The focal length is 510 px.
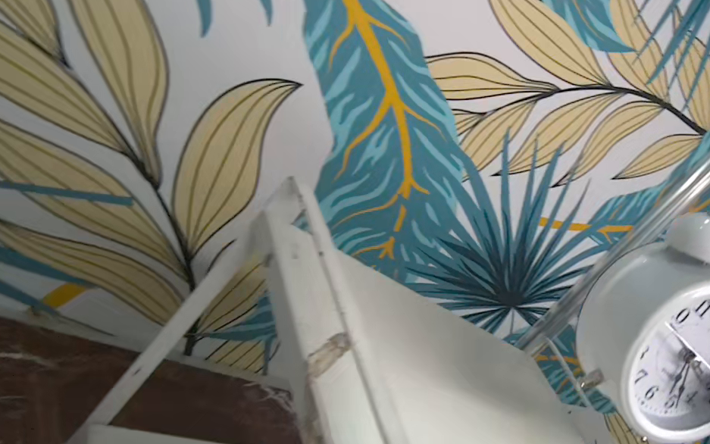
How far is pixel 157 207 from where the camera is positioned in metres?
0.617

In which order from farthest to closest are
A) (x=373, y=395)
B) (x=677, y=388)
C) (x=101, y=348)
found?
(x=101, y=348) → (x=677, y=388) → (x=373, y=395)

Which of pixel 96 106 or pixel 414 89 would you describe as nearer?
pixel 96 106

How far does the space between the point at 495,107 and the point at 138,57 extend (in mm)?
383

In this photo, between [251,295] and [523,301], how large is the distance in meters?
0.471

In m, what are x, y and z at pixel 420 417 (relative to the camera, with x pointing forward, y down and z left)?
(0.247, 0.091, -0.033)

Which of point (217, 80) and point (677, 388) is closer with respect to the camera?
point (677, 388)

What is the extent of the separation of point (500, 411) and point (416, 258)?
451 millimetres

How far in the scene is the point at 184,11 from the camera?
1.723 feet

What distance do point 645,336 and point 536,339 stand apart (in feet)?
2.593

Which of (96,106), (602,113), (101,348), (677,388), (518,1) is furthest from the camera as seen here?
(602,113)

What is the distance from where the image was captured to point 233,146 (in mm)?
602

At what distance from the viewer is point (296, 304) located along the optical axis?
0.253m

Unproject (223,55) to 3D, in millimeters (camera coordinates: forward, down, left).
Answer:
(552, -142, 112)

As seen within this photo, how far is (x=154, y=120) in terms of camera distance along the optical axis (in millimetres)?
569

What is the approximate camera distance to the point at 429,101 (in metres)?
0.630

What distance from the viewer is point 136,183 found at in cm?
59.8

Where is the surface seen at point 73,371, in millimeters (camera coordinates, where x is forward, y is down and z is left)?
(593, 145, 266)

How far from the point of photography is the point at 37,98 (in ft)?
1.762

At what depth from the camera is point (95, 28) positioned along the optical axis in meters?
0.517

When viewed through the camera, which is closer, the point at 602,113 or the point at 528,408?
the point at 528,408

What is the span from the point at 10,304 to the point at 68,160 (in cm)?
16.8

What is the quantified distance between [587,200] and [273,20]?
0.538m
